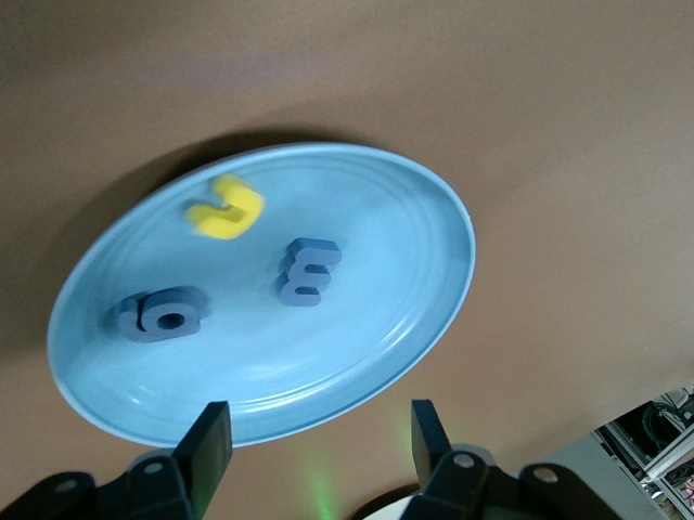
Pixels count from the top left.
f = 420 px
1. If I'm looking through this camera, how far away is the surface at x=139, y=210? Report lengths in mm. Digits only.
129
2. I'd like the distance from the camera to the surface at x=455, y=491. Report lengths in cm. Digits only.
9.7
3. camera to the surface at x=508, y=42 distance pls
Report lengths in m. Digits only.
0.169
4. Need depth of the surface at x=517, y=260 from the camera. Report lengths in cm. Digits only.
27.7
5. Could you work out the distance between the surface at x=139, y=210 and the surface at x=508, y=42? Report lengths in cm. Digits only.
15.3
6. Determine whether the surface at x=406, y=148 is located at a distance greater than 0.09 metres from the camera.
Yes.
